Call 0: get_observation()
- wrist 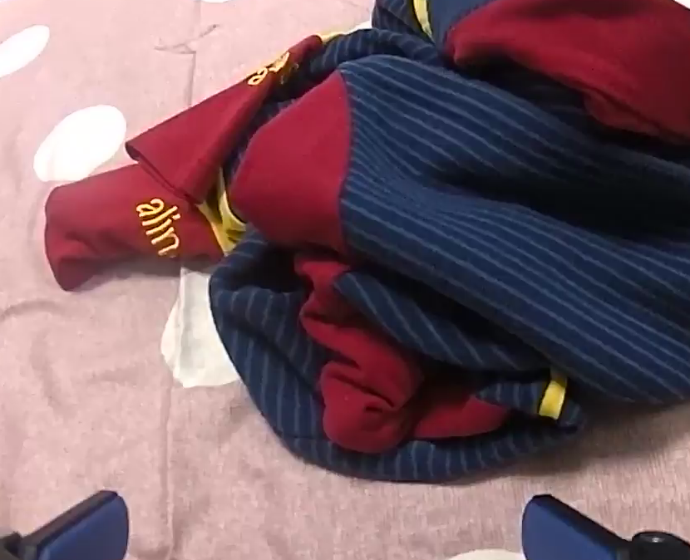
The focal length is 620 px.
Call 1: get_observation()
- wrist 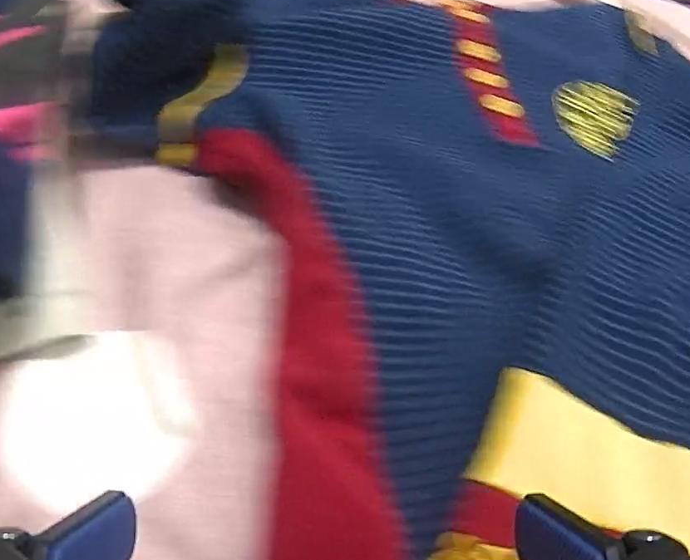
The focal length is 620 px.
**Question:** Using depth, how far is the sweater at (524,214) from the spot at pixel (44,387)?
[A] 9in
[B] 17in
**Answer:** A

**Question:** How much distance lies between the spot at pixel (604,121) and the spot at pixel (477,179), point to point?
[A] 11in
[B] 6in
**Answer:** B

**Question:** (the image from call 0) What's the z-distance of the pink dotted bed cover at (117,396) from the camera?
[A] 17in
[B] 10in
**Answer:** B

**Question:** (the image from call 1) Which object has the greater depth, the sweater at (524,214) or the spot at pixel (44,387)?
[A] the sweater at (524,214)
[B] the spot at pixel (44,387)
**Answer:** A

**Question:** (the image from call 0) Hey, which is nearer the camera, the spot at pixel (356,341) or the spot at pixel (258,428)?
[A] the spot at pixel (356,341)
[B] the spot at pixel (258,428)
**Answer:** A

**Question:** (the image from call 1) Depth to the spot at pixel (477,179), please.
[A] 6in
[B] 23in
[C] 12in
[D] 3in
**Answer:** C

